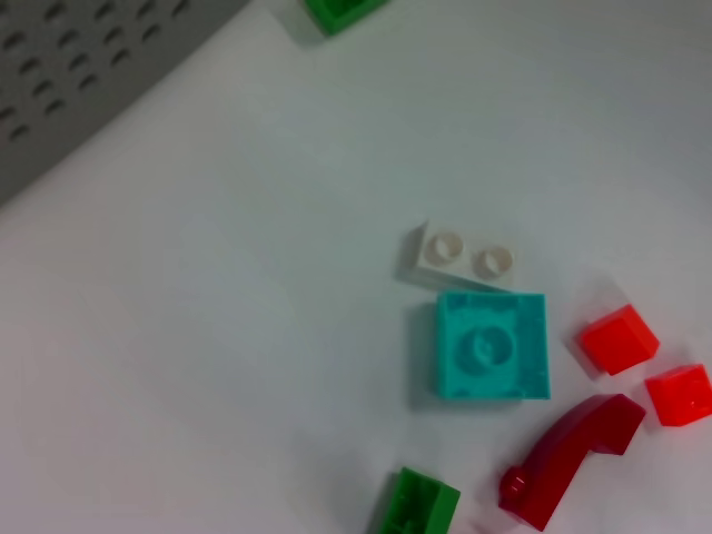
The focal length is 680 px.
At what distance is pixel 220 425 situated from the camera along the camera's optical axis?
0.641 ft

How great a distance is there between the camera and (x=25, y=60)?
0.473 feet

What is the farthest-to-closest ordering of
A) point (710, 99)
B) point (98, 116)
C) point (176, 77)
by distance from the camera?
point (710, 99) > point (176, 77) > point (98, 116)

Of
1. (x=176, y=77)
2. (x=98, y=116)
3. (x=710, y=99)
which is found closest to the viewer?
(x=98, y=116)

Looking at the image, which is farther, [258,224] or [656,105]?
[656,105]

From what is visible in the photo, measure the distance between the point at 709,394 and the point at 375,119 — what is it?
13.5 cm

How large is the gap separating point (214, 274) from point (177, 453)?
5.2 cm

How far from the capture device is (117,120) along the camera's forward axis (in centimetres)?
20.7

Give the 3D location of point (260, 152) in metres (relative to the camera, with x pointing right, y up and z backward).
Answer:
(-0.027, 0.037, -0.213)

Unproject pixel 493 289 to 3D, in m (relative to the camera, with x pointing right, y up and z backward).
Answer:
(0.045, -0.006, -0.209)

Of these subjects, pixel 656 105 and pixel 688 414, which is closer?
pixel 688 414

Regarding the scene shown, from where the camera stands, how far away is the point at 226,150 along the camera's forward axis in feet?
0.695

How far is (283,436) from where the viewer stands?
0.197 meters

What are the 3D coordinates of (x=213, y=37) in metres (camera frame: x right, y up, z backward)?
(-0.043, 0.075, -0.218)

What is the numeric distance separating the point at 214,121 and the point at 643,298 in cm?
15.0

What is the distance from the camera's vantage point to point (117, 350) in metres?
0.195

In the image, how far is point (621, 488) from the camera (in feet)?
0.689

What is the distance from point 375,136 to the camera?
0.723ft

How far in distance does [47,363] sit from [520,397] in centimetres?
13.5

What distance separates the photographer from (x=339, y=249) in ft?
0.693

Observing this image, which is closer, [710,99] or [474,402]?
[474,402]

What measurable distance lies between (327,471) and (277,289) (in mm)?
55

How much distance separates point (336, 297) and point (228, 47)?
0.288 ft
